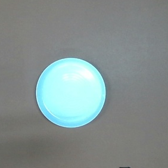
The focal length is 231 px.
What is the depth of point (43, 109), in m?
0.624
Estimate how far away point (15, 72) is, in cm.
63.0
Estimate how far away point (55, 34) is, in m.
0.627
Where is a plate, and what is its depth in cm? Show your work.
Location: (71, 93)
Endpoints: (35, 93), (105, 93)
Size in pixels = 105 - 35 = 70 px
True size ≈ 18.9 cm
Depth = focal length * true size / size in pixels = 231 * 18.9 / 70 = 62.4 cm
